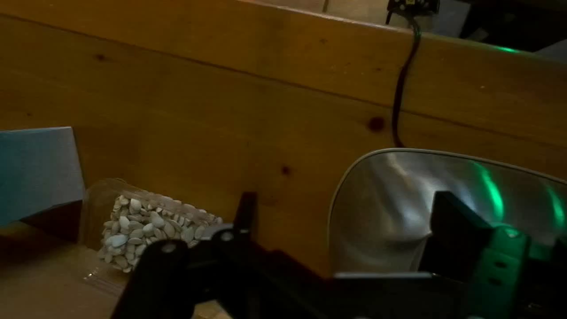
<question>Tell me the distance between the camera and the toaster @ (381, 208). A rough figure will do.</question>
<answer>321 millimeters</answer>
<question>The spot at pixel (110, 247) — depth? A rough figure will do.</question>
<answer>422 millimeters</answer>
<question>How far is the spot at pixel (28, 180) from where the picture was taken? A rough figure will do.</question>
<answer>411 millimeters</answer>
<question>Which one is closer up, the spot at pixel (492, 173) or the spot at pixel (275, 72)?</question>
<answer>The spot at pixel (492, 173)</answer>
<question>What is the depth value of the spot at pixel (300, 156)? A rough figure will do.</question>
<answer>397 millimeters</answer>
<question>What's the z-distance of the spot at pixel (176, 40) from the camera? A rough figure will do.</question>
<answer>410 millimeters</answer>
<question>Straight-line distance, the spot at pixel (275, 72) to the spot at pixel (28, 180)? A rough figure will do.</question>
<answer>340 millimeters</answer>
